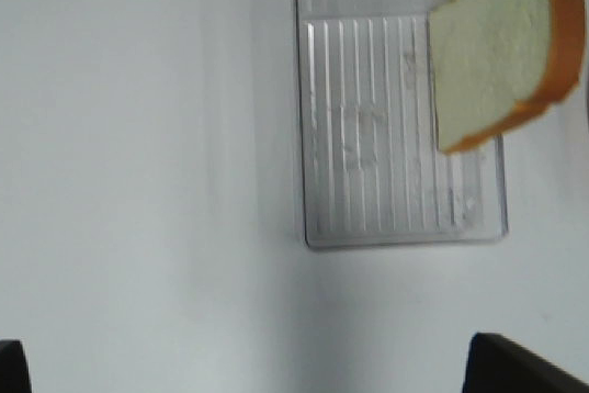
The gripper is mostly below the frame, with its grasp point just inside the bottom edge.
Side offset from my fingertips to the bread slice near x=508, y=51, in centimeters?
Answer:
Right: 14.7 centimeters
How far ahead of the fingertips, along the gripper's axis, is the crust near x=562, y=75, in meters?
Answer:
0.182 meters
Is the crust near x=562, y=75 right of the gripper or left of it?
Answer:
Right
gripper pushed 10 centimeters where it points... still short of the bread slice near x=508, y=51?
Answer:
Yes
